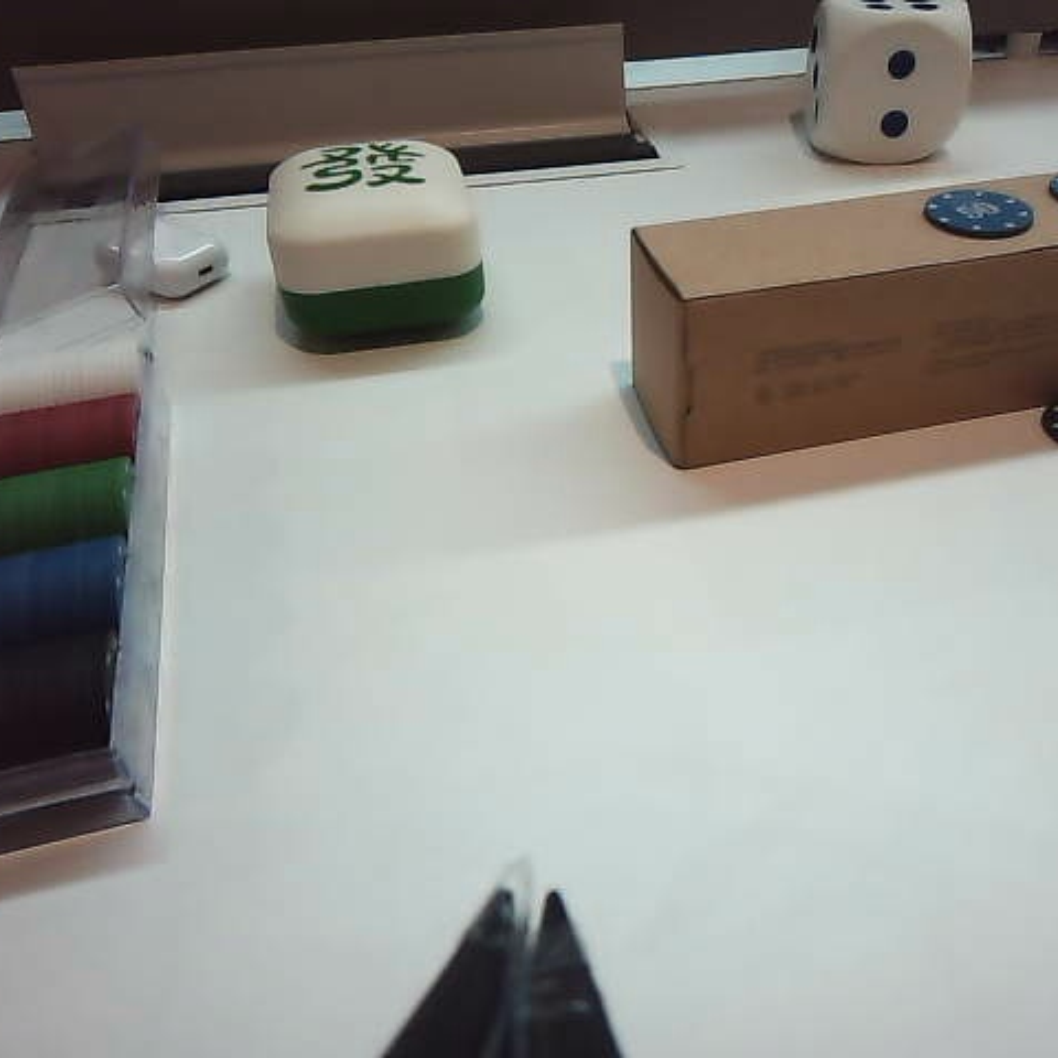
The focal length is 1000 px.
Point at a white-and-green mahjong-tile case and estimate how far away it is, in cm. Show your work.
Pixel: (375, 243)
Edge pixels: (271, 257), (477, 229)
Size in the image = sqrt((477 - 271)^2 + (257 - 229)^2) = 208 px
Real size: about 8.4 cm
Distance = focal length * real size / size in the image = 1000 * 8.4 / 208 = 40.4 cm
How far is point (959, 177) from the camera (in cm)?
58.1
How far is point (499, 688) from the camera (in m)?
0.29
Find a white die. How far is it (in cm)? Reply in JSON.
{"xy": [889, 73], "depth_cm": 56.2}
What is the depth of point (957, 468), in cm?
36.4
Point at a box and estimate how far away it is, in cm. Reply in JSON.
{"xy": [955, 331], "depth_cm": 36.1}
